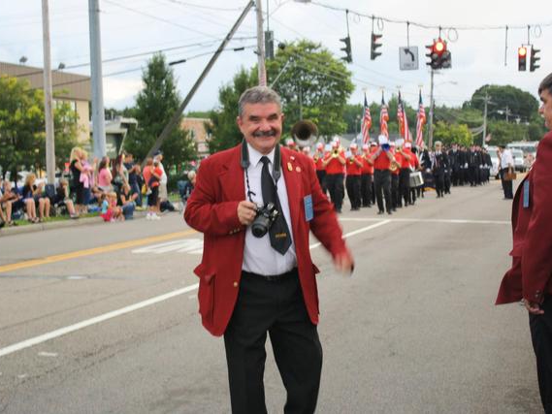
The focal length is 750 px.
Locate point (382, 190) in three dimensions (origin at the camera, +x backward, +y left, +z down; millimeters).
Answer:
(-21888, -3134, -484)

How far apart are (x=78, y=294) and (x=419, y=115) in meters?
33.5

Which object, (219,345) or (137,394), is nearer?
(137,394)

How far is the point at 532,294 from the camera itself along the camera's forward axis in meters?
3.49

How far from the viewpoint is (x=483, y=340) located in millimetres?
6560

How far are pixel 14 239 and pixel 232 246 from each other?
13.4m

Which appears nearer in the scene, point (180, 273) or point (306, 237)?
point (306, 237)

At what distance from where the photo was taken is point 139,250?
13022 millimetres

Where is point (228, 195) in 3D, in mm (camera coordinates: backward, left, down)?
(-3744, 238, -58)

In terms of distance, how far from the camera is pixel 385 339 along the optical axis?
6.58 meters

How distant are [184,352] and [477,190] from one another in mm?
28948

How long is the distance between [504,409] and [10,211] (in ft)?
49.7

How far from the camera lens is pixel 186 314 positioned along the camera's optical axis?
7689 millimetres

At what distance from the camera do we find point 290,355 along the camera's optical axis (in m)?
3.77

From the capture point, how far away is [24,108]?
104 feet

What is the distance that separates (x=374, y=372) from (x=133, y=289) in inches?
171

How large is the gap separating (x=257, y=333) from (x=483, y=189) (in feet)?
105

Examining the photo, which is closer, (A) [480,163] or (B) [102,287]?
(B) [102,287]

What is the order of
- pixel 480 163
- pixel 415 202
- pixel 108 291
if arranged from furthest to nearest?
pixel 480 163 → pixel 415 202 → pixel 108 291

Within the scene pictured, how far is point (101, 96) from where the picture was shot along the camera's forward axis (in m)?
24.4

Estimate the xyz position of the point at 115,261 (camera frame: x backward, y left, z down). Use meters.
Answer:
(-11.72, 2.51, 0.85)

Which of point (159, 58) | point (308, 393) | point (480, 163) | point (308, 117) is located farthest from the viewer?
point (308, 117)

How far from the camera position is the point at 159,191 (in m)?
23.1
